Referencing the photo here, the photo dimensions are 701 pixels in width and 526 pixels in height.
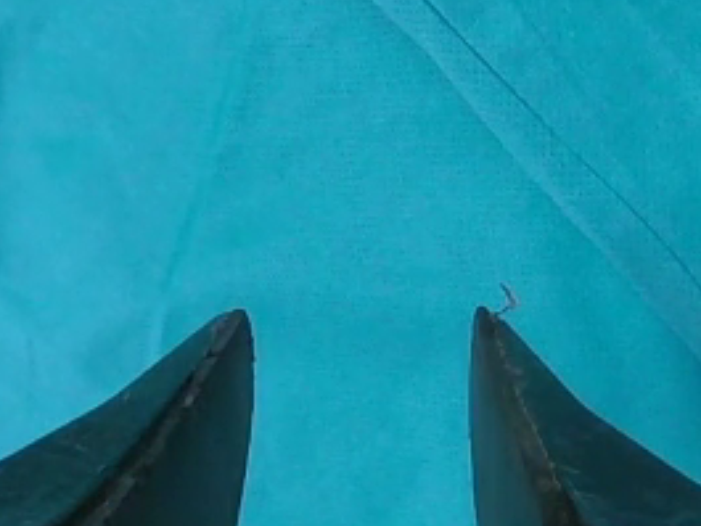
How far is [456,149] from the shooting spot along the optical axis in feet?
0.736

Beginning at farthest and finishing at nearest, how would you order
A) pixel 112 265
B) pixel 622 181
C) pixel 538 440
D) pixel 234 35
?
1. pixel 112 265
2. pixel 234 35
3. pixel 622 181
4. pixel 538 440

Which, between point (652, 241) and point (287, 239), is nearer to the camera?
point (652, 241)

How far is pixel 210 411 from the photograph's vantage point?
0.122 m

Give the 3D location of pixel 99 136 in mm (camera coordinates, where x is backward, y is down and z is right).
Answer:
(-261, -32, -63)

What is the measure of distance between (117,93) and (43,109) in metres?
0.023

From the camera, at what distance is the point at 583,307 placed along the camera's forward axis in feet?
0.723

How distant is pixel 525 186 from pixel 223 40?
0.079 m

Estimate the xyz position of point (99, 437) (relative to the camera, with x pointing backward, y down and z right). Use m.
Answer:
(-0.101, 0.016, -0.024)

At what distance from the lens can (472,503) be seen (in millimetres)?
241

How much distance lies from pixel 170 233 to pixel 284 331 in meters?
0.038

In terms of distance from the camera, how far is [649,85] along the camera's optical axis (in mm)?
204

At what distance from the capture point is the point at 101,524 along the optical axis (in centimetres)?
8.1

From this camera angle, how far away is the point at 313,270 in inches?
9.63

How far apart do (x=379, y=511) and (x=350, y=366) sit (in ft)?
0.118

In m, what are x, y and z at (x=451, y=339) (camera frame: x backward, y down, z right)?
(-0.234, 0.017, 0.023)

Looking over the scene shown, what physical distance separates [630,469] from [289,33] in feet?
0.539

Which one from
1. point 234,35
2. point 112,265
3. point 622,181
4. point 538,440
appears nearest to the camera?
point 538,440

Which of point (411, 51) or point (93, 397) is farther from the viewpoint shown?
point (93, 397)

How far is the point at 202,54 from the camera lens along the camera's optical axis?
0.244 meters

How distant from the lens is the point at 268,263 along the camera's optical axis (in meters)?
0.249

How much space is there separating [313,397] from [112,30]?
10.1 centimetres
